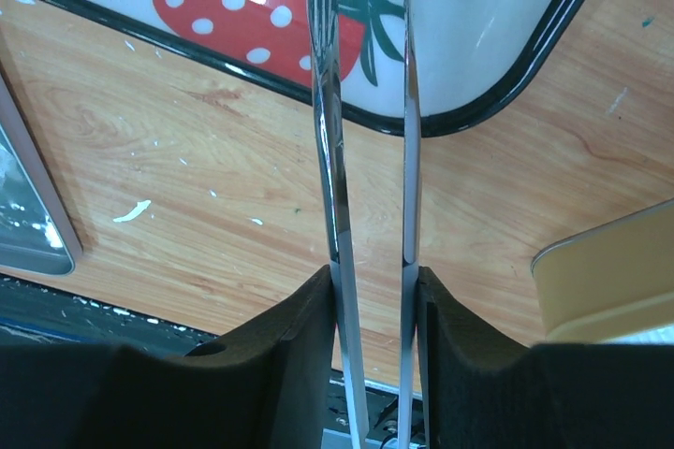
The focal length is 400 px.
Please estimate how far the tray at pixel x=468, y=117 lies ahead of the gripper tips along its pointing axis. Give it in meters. Roughly 0.041 meters ahead of the tips.
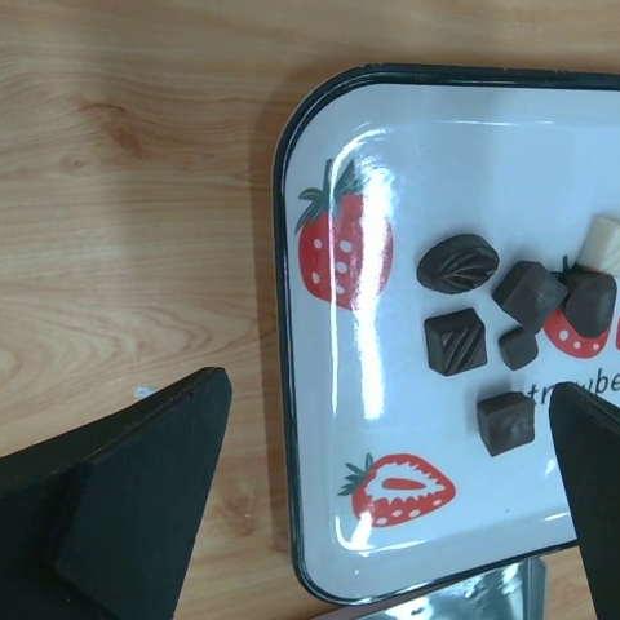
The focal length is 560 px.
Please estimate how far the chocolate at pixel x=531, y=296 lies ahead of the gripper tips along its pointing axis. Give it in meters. Roughly 0.092 meters ahead of the tips.
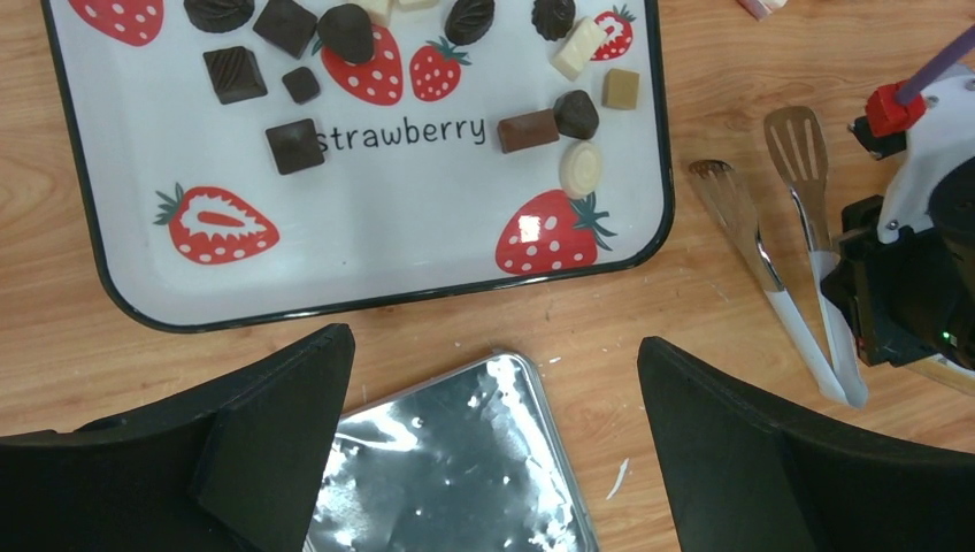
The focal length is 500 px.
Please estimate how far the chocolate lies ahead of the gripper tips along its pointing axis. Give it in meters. Roughly 0.213 meters ahead of the tips.
